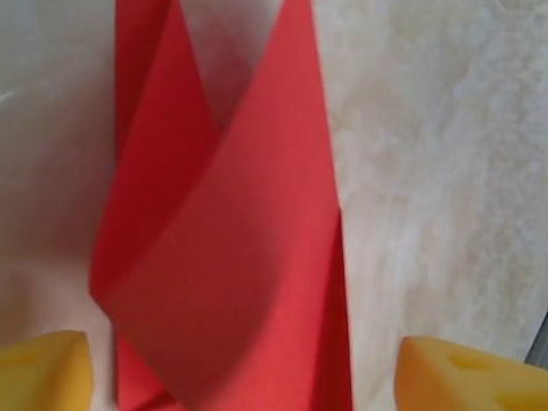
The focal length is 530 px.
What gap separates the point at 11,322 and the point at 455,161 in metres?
0.236

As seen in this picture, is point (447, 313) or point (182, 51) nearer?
point (182, 51)

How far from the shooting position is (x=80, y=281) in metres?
0.103

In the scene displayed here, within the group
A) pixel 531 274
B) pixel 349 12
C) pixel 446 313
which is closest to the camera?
pixel 349 12

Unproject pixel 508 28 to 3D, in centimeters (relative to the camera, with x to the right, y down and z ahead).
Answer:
(14.7, -11.1, 32.8)

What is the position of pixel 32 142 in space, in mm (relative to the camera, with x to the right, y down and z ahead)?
(-43, -11, 90)

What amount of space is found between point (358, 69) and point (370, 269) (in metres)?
0.079

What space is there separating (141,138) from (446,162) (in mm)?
195

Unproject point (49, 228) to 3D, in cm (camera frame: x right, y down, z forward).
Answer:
(-4.2, 0.4, 9.6)

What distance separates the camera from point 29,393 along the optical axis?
0.069 metres

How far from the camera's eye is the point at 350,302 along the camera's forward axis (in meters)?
0.201

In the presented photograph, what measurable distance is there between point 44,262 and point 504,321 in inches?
15.67

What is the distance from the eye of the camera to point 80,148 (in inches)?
3.86

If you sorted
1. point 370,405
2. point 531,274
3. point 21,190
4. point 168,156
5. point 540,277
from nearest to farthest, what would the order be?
1. point 21,190
2. point 168,156
3. point 370,405
4. point 531,274
5. point 540,277

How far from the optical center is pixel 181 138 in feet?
0.380

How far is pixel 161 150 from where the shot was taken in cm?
11.2

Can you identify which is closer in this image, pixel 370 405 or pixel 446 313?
pixel 370 405

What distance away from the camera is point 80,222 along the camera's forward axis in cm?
10.1

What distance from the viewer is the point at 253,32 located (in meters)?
0.134

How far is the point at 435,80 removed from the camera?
240 millimetres

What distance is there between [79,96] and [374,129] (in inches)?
4.96

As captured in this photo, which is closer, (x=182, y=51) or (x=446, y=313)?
(x=182, y=51)

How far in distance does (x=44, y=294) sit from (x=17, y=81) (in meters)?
0.040
